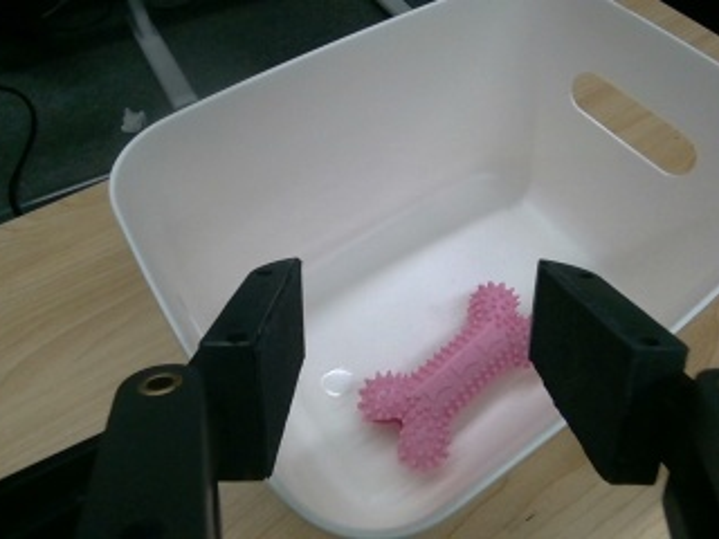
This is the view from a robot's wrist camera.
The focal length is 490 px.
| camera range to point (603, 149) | 288 millimeters |
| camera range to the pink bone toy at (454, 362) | 265 millimeters |
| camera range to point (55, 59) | 1462 millimeters |
